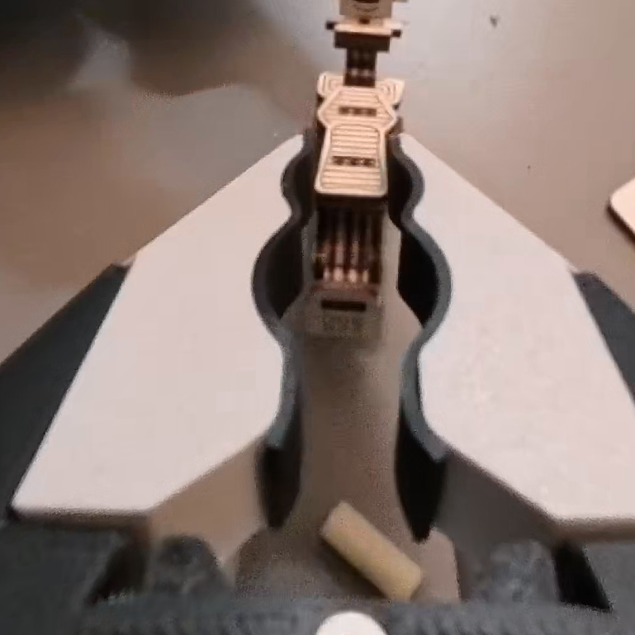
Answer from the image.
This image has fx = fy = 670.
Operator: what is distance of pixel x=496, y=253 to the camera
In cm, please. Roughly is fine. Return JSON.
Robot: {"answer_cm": 10}
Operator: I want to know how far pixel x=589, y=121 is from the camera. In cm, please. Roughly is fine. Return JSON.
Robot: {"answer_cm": 20}
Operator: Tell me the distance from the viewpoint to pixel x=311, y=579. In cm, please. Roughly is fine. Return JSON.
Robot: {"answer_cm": 18}
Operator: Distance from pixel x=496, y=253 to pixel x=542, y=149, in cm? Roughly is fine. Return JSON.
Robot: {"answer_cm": 12}
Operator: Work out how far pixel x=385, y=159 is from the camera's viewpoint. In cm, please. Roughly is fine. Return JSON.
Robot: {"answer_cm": 14}
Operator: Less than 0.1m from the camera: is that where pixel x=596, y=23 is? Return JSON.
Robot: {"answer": false}
